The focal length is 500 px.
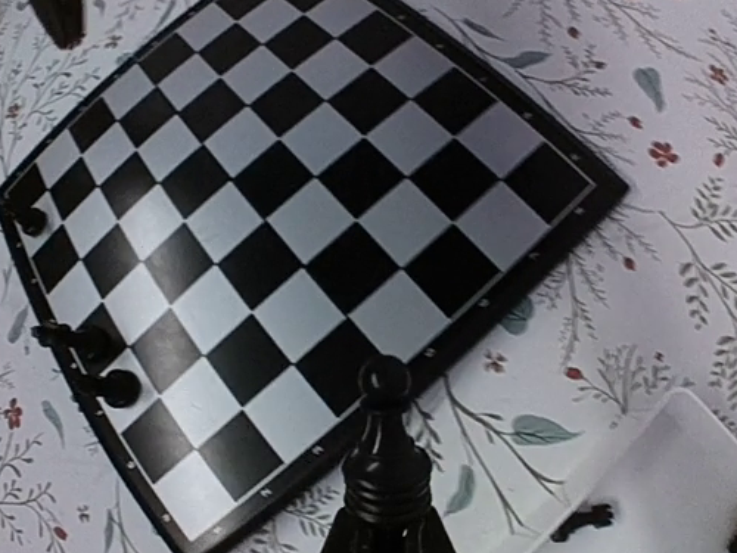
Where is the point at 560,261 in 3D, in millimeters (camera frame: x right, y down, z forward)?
(86, -6, 214)

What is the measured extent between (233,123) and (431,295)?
0.14m

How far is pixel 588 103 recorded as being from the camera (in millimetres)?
248

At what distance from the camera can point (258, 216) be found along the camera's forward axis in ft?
0.79

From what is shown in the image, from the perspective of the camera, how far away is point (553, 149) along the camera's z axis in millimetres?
227

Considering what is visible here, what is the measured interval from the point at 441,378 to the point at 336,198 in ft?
0.32

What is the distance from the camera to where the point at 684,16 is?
0.833 feet

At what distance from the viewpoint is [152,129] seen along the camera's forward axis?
26.6cm

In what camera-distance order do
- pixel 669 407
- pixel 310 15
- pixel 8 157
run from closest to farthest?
pixel 669 407 < pixel 310 15 < pixel 8 157

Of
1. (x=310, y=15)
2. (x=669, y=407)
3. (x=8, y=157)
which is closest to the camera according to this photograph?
(x=669, y=407)

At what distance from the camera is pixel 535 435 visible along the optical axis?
211mm

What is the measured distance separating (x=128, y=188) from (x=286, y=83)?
0.347ft

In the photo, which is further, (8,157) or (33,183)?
(8,157)

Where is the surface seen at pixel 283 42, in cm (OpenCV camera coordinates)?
(-5.0, -13.6, 26.8)

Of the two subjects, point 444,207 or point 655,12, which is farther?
point 655,12

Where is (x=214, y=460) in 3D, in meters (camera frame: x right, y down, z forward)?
(-0.071, 0.085, 0.213)

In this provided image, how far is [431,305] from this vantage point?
217 mm

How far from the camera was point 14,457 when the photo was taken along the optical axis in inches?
9.71

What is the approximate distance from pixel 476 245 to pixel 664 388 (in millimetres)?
114

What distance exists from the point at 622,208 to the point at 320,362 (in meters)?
0.17

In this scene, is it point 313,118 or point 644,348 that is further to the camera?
point 313,118

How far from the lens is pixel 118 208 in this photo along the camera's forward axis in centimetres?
25.6

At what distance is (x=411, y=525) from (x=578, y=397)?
0.519 feet
